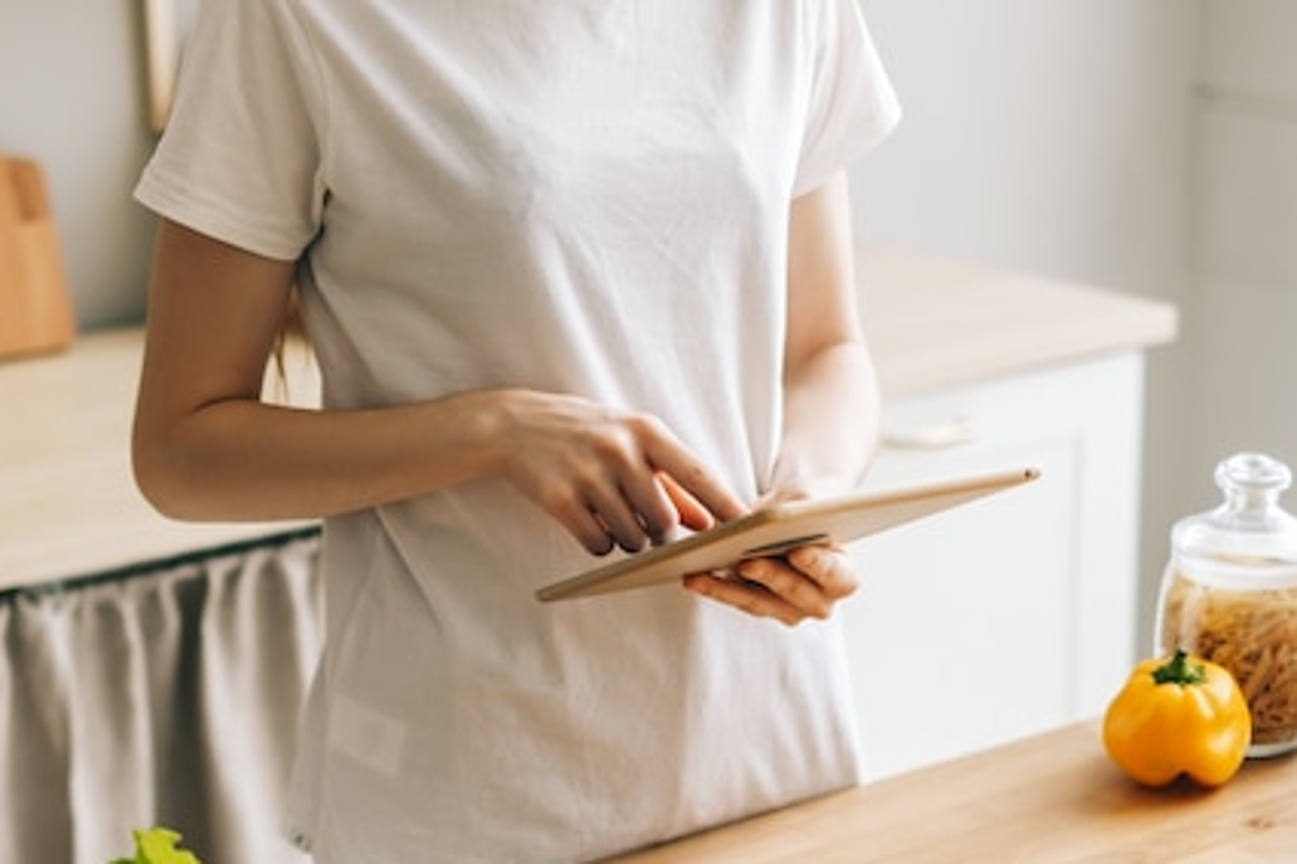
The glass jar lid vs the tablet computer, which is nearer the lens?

the tablet computer

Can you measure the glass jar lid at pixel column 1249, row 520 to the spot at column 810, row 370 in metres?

roughly 0.27 meters

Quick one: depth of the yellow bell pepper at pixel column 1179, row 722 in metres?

roughly 2.16 meters

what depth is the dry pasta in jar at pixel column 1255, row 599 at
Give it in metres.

roughly 2.21 meters

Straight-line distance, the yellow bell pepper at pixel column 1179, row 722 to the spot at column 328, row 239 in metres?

roughly 0.54 meters

